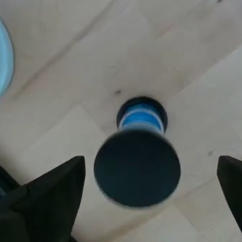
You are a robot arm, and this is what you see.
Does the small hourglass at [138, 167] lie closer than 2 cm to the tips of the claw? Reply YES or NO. YES.
